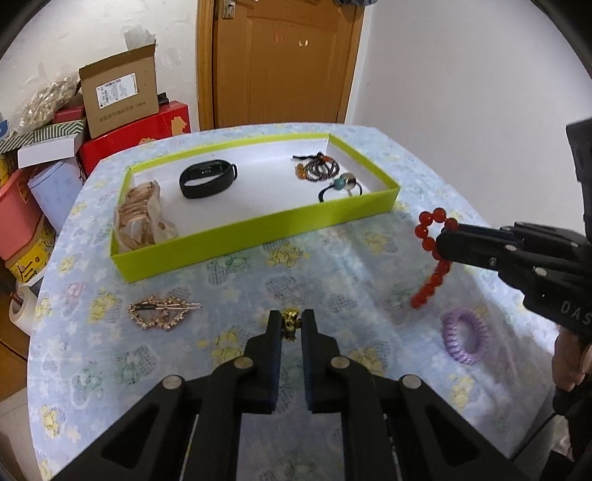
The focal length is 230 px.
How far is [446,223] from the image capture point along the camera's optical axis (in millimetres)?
123

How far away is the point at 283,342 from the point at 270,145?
0.247m

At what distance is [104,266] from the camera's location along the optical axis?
158 millimetres

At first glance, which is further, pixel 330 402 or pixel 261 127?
pixel 261 127

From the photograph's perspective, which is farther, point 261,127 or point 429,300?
point 261,127

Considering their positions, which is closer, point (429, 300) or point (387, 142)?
point (429, 300)

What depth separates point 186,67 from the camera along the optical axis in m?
0.640

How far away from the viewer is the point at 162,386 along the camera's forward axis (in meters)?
0.057

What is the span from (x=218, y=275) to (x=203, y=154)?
6.68 inches

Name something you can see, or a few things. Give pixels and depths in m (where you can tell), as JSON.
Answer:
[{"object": "black wristband", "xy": [208, 178]}, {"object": "purple coil hair tie", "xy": [465, 335]}, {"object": "lime-green tray", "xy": [256, 231], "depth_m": 0.180}, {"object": "gold hair clip", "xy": [162, 313], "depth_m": 0.139}]

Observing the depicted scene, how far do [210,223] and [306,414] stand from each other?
17.5cm

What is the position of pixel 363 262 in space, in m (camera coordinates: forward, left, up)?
(0.194, -0.058, -0.018)

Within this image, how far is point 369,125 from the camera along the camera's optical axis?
1314 mm

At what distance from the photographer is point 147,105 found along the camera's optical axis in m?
0.537

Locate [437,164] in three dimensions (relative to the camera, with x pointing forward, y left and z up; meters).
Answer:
(1.071, -0.773, 0.429)

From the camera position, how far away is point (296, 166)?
28.9 centimetres

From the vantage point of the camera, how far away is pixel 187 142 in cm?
33.9

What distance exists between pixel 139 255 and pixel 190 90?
0.895 m
